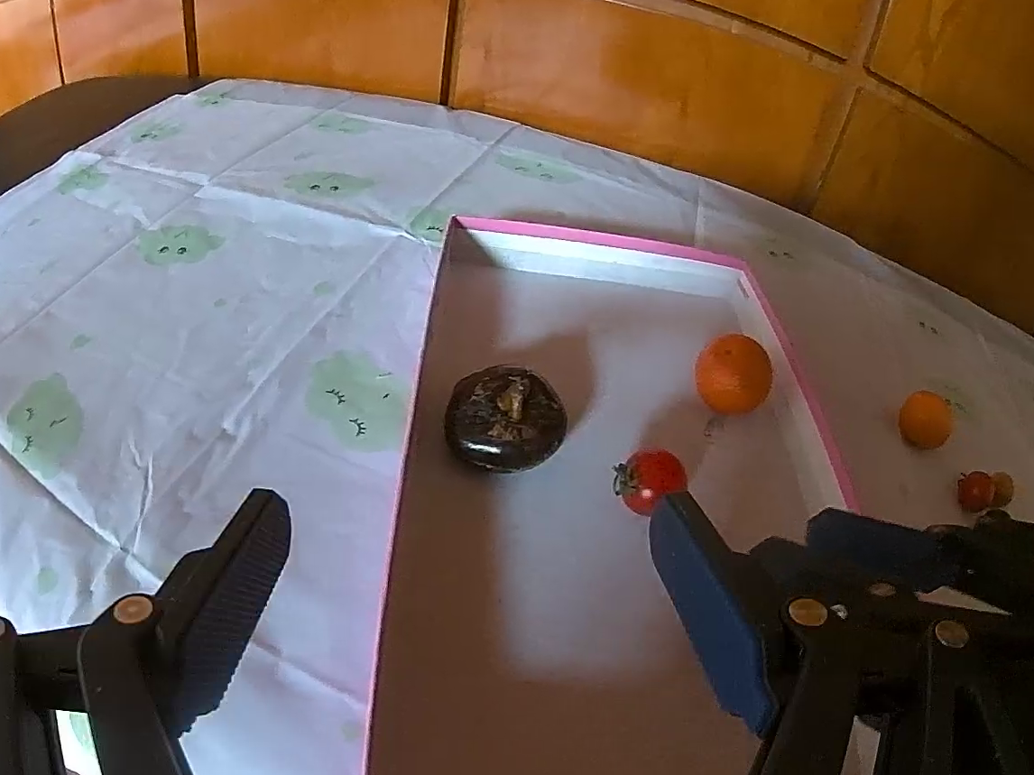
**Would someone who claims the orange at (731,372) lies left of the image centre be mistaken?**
yes

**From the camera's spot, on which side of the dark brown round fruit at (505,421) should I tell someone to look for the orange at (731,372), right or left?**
right

